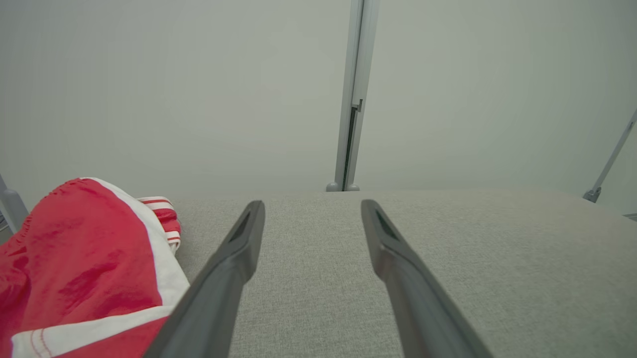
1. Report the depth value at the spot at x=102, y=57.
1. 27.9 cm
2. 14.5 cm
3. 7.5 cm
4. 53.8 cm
4. 53.8 cm
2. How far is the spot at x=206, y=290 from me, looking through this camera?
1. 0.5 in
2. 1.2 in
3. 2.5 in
3. 2.5 in
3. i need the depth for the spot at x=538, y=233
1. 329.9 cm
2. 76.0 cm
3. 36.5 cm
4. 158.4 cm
3. 36.5 cm
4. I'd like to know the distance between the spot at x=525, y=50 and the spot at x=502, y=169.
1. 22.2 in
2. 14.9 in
2. 14.9 in
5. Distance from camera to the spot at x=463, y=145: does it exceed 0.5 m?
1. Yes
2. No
1. Yes
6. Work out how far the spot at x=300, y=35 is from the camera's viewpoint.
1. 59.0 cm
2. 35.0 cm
1. 59.0 cm
